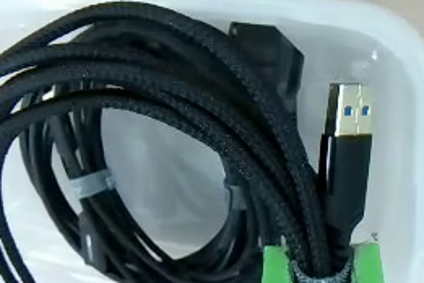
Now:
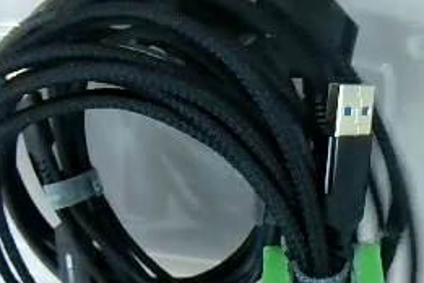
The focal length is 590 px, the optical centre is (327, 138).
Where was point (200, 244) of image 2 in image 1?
[196, 237]
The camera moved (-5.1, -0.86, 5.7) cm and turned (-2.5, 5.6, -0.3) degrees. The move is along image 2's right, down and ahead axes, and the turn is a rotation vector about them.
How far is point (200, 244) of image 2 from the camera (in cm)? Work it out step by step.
In image 1: (196, 237)
Lens distortion: small
Corrected for the turn = (196, 237) rotated by (2.5, -5.6, 0.3) degrees = (135, 212)
Parallax in x = 135 - 200 = -65 px
Pixels from centre = 135 - 327 = -192 px
Depth = (focal length * move right - pixels from centre * move ahead) / parallax = (590 * (-5.1) - (-192) * 5.7) / (-65) = (-3009 - (-1094.4)) / (-65) = -1914.6 / (-65) = 29.5 cm
